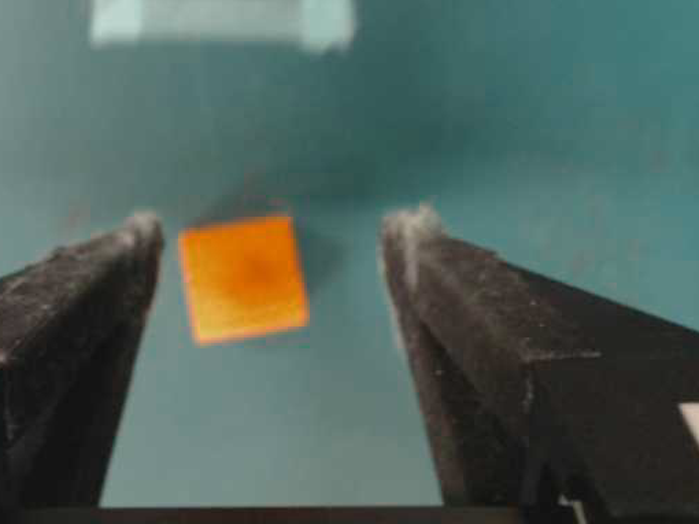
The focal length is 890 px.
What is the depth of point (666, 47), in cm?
24.0
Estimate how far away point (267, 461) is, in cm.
22.5
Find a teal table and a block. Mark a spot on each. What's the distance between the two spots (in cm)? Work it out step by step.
Teal table: pixel (535, 30), depth ≈ 23.8 cm
Block: pixel (244, 276), depth ≈ 20.6 cm
Difference across the image ≈ 9.9 cm
Depth difference = 23.8 - 20.6 = 3.2 cm
Distance = sqrt(difference across the image^2 + depth difference^2) = sqrt(9.9^2 + 3.2^2) = 10.4 cm
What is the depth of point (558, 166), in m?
0.235
